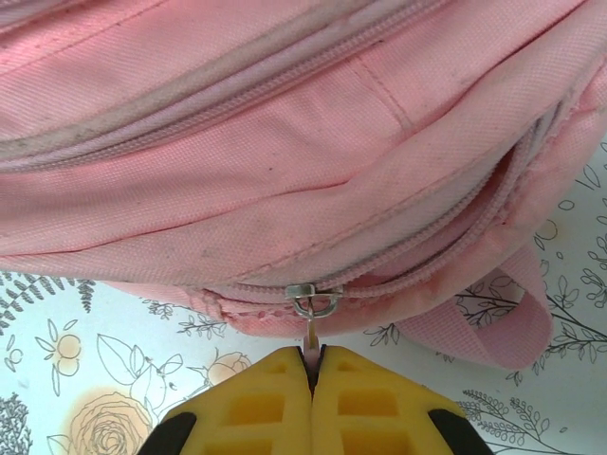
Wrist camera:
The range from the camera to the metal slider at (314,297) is 95 mm.
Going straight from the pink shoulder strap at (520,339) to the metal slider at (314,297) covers 99 mm.
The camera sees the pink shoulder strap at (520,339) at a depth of 144 mm.
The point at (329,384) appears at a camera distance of 72 mm.
